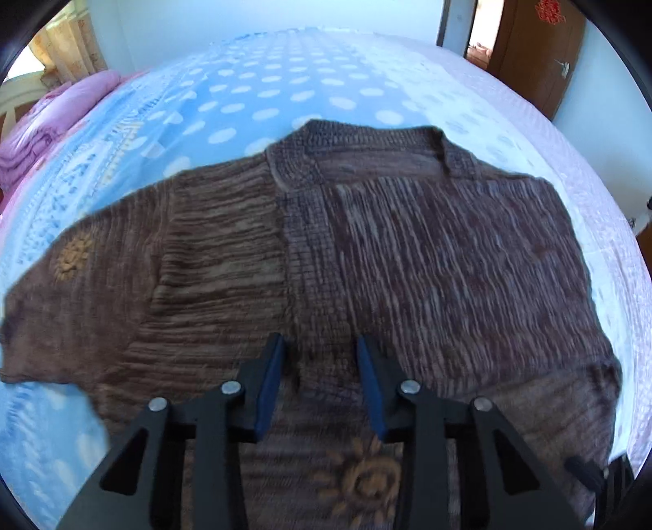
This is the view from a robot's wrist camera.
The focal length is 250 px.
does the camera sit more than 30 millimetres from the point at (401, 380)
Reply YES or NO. YES
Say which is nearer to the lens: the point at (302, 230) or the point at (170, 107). point at (302, 230)
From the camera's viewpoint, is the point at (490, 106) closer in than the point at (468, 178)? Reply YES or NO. NO
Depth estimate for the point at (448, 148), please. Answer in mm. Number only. 171
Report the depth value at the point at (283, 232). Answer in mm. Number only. 135
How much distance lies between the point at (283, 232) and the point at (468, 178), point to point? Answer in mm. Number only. 147
